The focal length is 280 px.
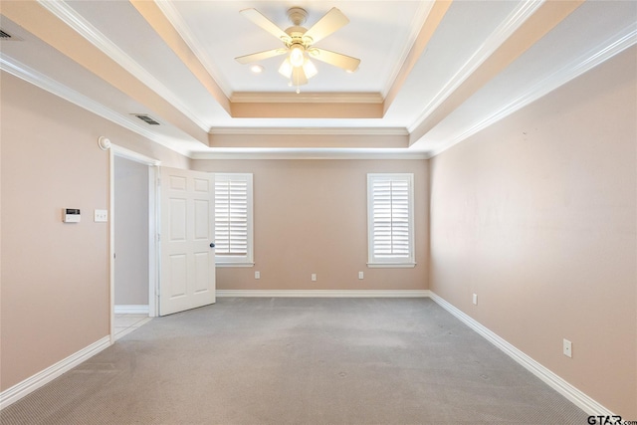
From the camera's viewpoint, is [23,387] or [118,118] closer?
[23,387]

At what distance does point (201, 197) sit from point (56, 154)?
2.12 m

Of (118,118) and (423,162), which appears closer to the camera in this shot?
(118,118)

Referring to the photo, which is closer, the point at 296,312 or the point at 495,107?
the point at 495,107

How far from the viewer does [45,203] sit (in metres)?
2.31

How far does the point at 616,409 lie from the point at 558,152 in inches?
71.0

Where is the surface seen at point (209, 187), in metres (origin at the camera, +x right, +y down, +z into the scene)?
(-1.82, -0.42, 4.59)

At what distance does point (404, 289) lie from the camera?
192 inches

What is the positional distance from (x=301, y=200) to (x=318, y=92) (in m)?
1.91

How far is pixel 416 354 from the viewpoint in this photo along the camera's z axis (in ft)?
9.13

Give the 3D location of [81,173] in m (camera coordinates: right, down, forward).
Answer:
(-2.28, -0.37, 2.65)

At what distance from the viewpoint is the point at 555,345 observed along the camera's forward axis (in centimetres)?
223

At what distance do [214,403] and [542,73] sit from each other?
11.7 ft

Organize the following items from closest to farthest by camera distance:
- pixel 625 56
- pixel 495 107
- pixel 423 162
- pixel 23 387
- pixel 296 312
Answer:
pixel 625 56 < pixel 23 387 < pixel 495 107 < pixel 296 312 < pixel 423 162

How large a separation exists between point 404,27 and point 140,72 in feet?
7.89

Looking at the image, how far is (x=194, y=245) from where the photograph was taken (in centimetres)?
432

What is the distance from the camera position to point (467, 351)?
9.30ft

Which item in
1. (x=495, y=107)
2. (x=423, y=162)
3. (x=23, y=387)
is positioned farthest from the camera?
(x=423, y=162)

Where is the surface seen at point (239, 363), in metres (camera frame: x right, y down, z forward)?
(-0.76, 1.45, 2.63)

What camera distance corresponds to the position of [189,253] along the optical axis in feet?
13.9

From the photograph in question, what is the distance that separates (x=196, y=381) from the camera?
2350 mm

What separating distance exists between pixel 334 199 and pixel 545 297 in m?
3.21

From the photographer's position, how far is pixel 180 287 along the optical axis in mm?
4129
